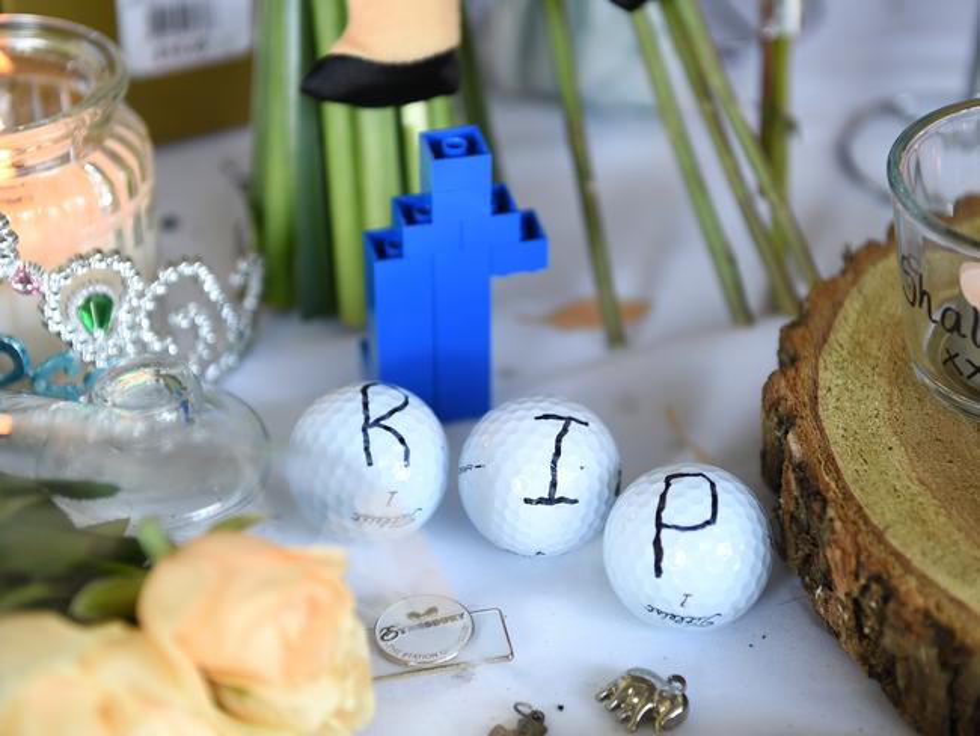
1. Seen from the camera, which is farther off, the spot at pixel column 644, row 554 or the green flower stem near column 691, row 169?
green flower stem near column 691, row 169
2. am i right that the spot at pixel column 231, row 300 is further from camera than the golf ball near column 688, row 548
yep
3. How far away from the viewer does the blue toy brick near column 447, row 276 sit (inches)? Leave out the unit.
23.9
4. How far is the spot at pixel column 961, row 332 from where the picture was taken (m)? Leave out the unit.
0.558
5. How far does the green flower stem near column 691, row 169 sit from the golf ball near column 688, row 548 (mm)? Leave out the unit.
160
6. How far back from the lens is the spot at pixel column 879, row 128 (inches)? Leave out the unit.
30.1
